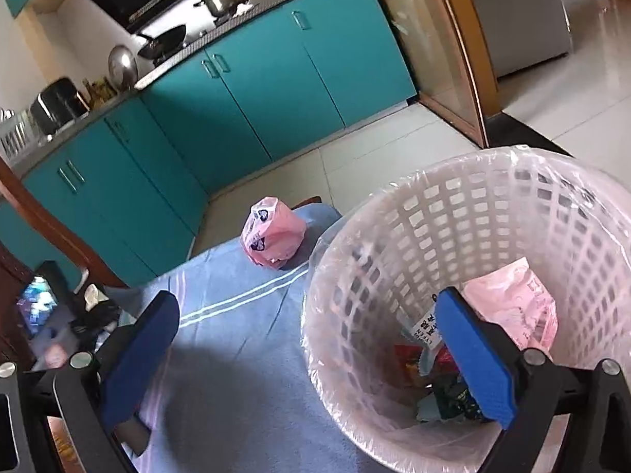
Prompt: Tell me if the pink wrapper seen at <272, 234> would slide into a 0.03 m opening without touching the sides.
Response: no

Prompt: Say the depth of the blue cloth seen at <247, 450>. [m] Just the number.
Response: 0.187

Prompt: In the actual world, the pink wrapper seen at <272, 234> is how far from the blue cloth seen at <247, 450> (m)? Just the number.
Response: 0.220

